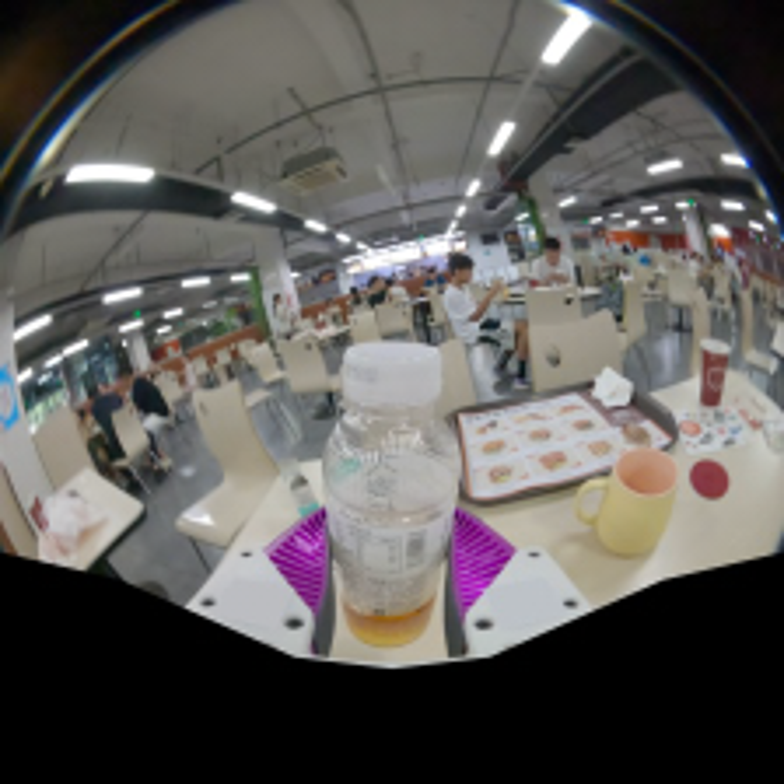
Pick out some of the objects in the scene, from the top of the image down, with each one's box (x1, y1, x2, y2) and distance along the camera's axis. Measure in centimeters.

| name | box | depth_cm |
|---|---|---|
| beige chair | [620, 280, 651, 392] | 151.1 |
| beige chair | [525, 287, 581, 326] | 156.5 |
| beige chair | [374, 304, 413, 340] | 389.9 |
| beige chair | [528, 308, 623, 392] | 73.3 |
| beige chair | [350, 312, 382, 343] | 362.1 |
| beige chair | [434, 340, 476, 420] | 79.2 |
| beige chair | [280, 340, 343, 413] | 212.9 |
| crumpled white tissue | [592, 368, 634, 410] | 50.7 |
| brown serving tray | [448, 382, 679, 508] | 43.6 |
| beige chair | [175, 382, 276, 553] | 117.0 |

